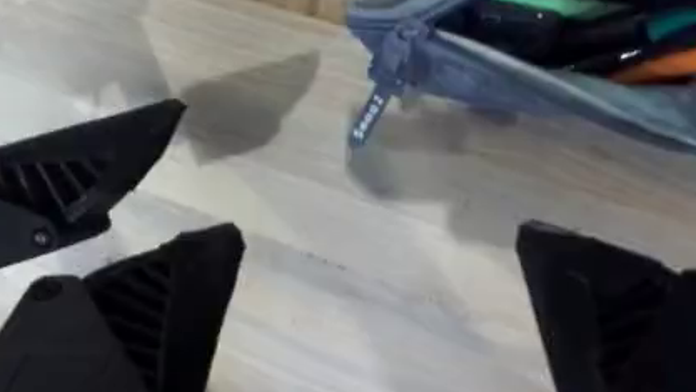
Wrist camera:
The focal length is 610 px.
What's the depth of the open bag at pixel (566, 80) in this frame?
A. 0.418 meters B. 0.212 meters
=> B
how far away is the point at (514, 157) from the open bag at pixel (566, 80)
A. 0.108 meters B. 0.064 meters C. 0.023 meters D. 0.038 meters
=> A
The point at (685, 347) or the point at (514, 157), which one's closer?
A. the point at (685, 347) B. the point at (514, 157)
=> A
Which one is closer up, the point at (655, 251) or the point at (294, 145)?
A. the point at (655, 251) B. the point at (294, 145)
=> A
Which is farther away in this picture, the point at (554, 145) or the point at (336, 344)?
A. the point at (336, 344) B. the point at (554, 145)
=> A
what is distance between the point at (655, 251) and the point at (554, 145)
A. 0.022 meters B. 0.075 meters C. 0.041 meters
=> B
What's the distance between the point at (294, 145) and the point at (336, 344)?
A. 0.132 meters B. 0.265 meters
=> A
